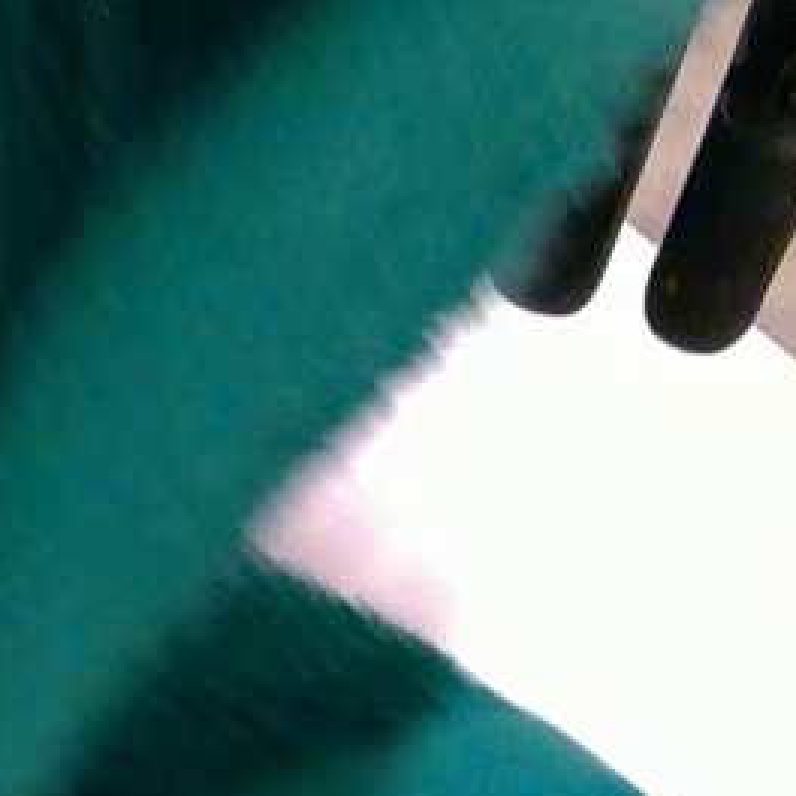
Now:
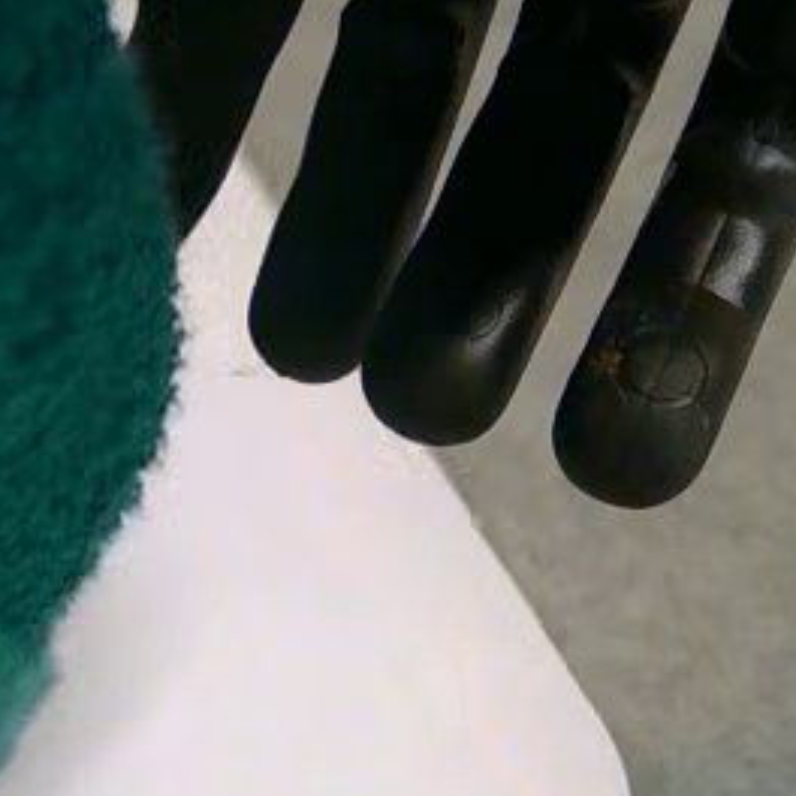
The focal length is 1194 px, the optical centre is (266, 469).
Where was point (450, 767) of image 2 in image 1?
out of view
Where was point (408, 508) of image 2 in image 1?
out of view
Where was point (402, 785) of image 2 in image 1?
out of view
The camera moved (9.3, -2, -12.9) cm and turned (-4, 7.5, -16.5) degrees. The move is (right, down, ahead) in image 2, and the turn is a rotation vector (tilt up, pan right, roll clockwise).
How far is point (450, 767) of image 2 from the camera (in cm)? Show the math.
Match in image 1: out of view, so can't triangulate
Estimated depth: about 56.5 cm
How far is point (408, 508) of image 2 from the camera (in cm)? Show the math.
Match in image 1: out of view, so can't triangulate
Estimated depth: about 67.9 cm
